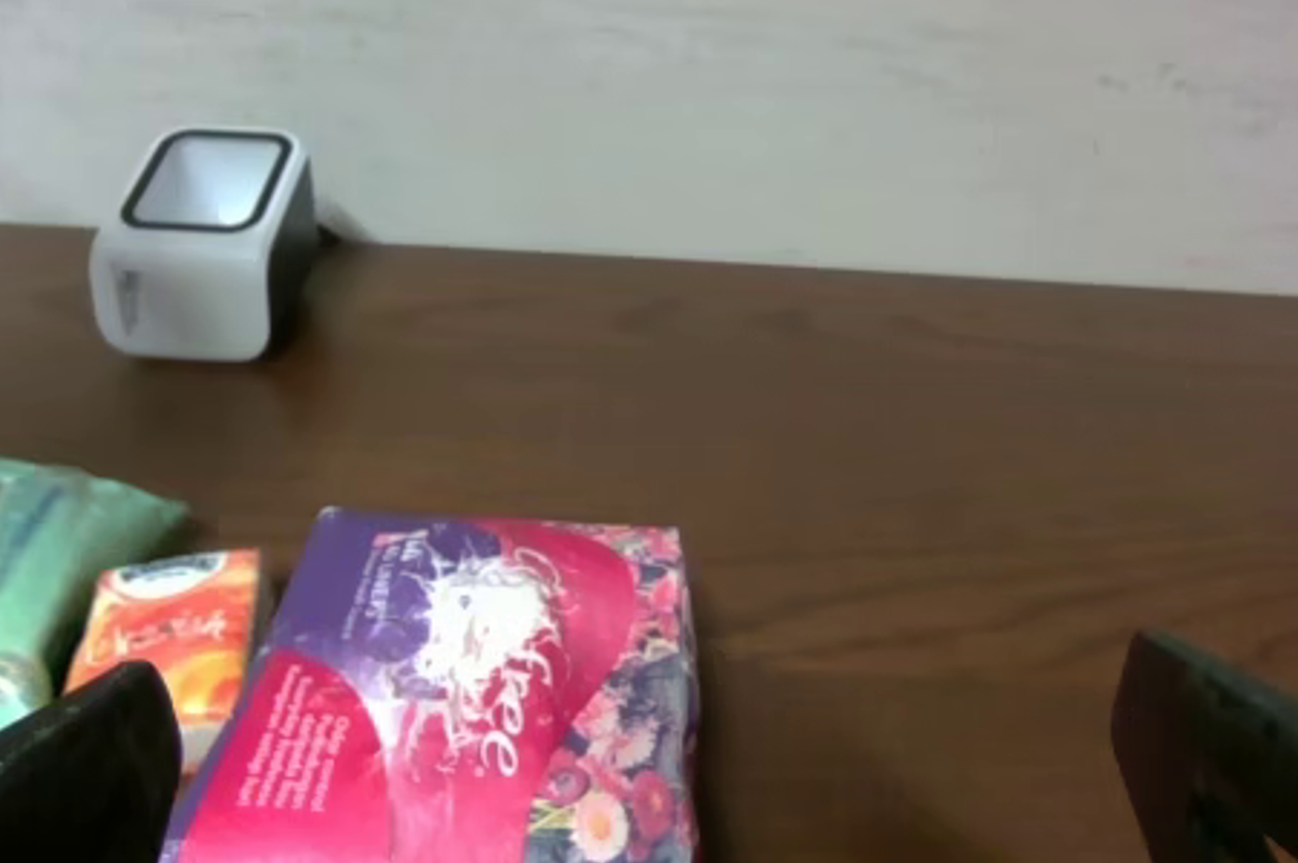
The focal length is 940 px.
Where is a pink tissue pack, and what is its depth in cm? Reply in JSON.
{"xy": [444, 772], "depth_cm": 21.2}
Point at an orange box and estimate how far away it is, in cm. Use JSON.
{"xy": [177, 611], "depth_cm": 28.7}
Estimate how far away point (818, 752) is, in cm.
29.2
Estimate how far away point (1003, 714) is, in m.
0.308
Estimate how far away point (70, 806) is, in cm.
7.6
